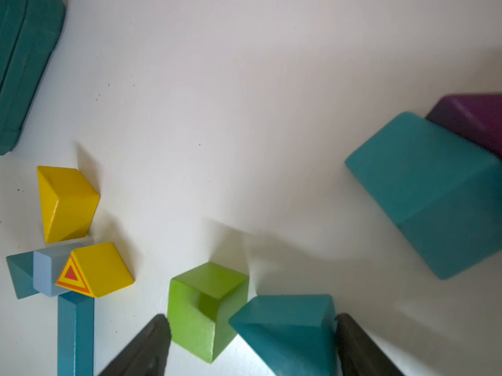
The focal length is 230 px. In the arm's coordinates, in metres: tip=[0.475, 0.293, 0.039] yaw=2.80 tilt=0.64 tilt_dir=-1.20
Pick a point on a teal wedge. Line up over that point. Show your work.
Teal wedge: at (287, 338)
Where the gripper would land: (248, 329)
Gap right in the image ≈ 0.017 m
Gap up in the image ≈ 0.002 m
Image right, in the arm's axes = (cos(yaw), sin(yaw)) = (cos(2.80), sin(2.80)) = (-0.942, 0.335)
Image up, in the arm's axes = (-sin(yaw), cos(yaw)) = (-0.335, -0.942)
Move = gap right * image right + gap up * image up = 0.017 * (-0.942, 0.335) + 0.002 * (-0.335, -0.942) = (-0.017, 0.004) m
Target = tip + move = (0.475, 0.293) + (-0.017, 0.004) = (0.458, 0.297) m
Length of the move = sqrt((-0.017)^2 + 0.004^2) = 0.017 m
Already lined up (within 0.02 m)? 0.017 < 0.02, so yes
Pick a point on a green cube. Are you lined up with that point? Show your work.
Green cube: at (204, 310)
Where the gripper would land: (248, 329)
Gap right in the image ≈ -0.022 m
Gap up in the image ≈ 0.004 m
Image right, in the arm's axes = (cos(yaw), sin(yaw)) = (cos(2.80), sin(2.80)) = (-0.942, 0.335)
Image up, in the arm's axes = (-sin(yaw), cos(yaw)) = (-0.335, -0.942)
Move = gap right * image right + gap up * image up = -0.022 * (-0.942, 0.335) + 0.004 * (-0.335, -0.942) = (0.019, -0.011) m
Target = tip + move = (0.475, 0.293) + (0.019, -0.011) = (0.494, 0.282) m
Length of the move = sqrt(0.019^2 + (-0.011)^2) = 0.022 m
Lined up (within 0.02 m)? 0.022 >= 0.02, so no
